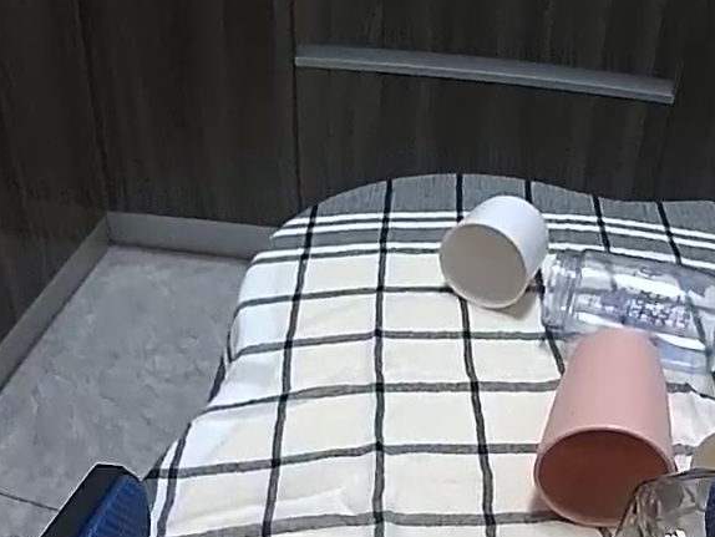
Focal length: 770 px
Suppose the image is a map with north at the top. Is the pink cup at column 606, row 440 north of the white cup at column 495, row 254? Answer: No
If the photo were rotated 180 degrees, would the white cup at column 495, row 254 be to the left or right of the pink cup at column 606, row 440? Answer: Right
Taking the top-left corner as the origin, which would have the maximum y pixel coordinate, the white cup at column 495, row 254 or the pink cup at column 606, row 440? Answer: The pink cup
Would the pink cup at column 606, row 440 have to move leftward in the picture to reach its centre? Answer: Yes
